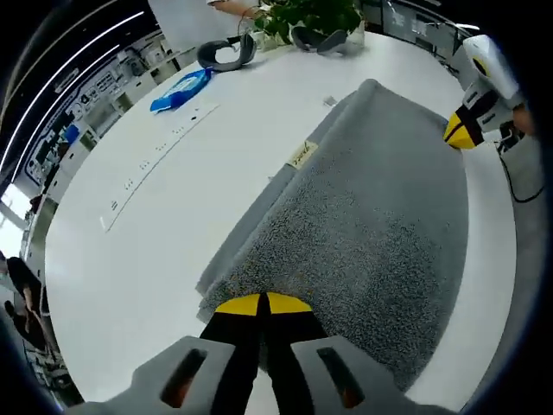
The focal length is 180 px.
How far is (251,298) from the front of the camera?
0.322 ft

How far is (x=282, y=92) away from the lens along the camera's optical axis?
26.1 cm

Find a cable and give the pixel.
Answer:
[510, 182]

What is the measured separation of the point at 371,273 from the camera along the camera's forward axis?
0.10 m

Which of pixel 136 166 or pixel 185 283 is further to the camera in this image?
pixel 136 166

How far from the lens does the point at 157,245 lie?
0.542 feet

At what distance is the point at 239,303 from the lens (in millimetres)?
91

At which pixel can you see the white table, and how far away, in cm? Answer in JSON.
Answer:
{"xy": [130, 259], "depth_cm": 16.4}

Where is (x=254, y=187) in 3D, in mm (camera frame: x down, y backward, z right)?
(-22, -174, -16)

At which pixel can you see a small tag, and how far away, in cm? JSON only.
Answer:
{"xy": [302, 155], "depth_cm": 18.0}

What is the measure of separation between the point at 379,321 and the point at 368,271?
0.121 ft

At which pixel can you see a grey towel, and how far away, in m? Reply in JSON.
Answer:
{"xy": [364, 224], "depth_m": 0.120}

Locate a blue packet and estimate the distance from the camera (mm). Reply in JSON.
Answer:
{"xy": [181, 90], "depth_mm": 328}

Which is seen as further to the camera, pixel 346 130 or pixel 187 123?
pixel 187 123

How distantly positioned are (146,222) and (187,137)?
143 mm

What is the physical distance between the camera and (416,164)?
5.20 inches

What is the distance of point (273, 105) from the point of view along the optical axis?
9.57 inches

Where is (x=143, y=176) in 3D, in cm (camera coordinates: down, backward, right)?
(-5.1, -22.9, -19.6)

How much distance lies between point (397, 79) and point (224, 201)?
43.5 cm

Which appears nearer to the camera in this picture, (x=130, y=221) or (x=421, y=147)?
(x=421, y=147)

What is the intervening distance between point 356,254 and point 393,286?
0.04 m

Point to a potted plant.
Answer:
(311, 17)

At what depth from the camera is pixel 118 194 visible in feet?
0.75
